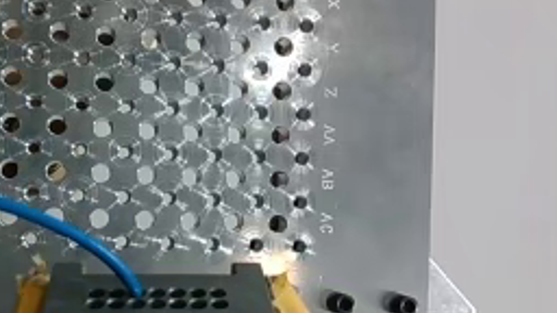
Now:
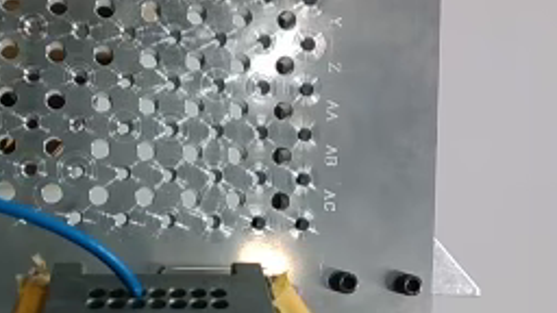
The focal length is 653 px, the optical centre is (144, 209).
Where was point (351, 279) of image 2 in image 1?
[348, 300]
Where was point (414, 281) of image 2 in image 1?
[410, 303]
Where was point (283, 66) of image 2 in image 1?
[281, 91]
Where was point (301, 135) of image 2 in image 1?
[298, 159]
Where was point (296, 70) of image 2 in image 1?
[293, 96]
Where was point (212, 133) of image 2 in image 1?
[210, 157]
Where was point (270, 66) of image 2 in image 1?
[268, 91]
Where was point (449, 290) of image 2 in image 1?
[445, 310]
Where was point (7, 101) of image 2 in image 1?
[10, 126]
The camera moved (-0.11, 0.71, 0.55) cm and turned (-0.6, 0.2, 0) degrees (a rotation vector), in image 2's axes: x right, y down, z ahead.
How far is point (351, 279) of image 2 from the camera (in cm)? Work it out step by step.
In image 1: (348, 300)
Lens distortion: small
Without the rotation = (348, 300) rotated by (0.6, -0.2, 0) degrees = (345, 293)
Disparity in y = 293 - 279 = 14 px
Pixels from centre = 293 - 209 = 84 px
Depth = (focal length × move down - pixels from centre × move ahead) / disparity = (653 × 0.71 - 84 × 0.55) / 14 = (463.63 - 46.2) / 14 = 417.43 / 14 = 29.8 cm
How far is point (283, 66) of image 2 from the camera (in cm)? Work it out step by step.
In image 1: (281, 91)
Lens distortion: small
Without the rotation = (281, 91) rotated by (0.6, -0.2, 0) degrees = (279, 84)
Disparity in y = 84 - 66 = 18 px
Pixels from centre = 84 - 209 = -125 px
Depth = (focal length × move down - pixels from centre × move ahead) / disparity = (653 × 0.71 - (-125) × 0.55) / 18 = (463.63 - (-68.75)) / 18 = 532.38 / 18 = 29.6 cm
